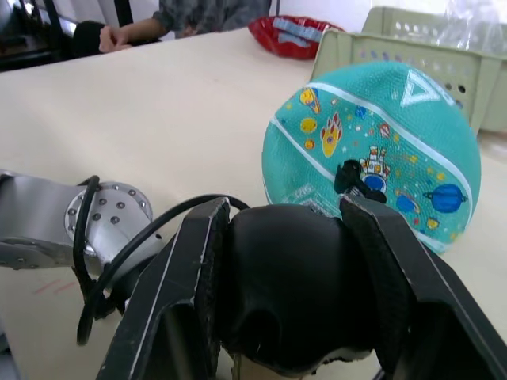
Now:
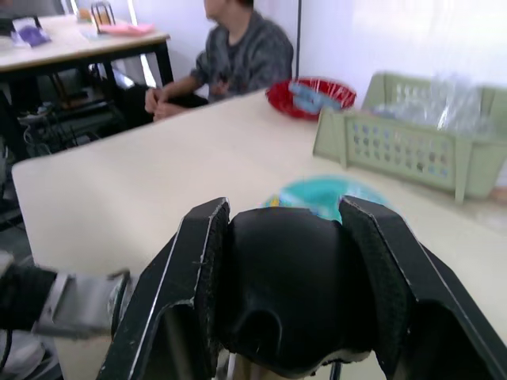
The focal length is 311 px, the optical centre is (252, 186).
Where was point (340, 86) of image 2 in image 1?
[330, 25]
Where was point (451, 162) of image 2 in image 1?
[471, 88]
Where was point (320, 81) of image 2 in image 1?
[307, 20]
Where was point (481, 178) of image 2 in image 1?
[503, 106]
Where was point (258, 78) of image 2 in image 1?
[234, 20]
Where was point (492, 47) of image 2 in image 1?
out of view
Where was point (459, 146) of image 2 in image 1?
[484, 67]
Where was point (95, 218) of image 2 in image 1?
[40, 145]
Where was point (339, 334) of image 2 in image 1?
on the gripper
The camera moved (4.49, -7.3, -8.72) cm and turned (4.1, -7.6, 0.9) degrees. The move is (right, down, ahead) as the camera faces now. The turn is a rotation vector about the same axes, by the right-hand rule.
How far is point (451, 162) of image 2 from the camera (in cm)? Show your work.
Same point in image 1: (471, 88)
Lens distortion: small
With the camera's turn undone = (471, 88) rotated by (-4.1, 7.6, -0.9) degrees = (532, 99)
Disparity in x = 532 - 451 = 81 px
Pixels from centre = 532 - 252 = 280 px
Depth = (focal length * move right - pixels from centre * move ahead) / disparity = (311 * 4.49 - 280 * (-8.72)) / 81 = (1396.39 - (-2441.6)) / 81 = 3837.99 / 81 = 47.4 cm
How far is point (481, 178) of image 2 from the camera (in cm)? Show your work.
Same point in image 1: (503, 106)
Lens distortion: too large to triangulate
Estimated depth ≈ 45.2 cm
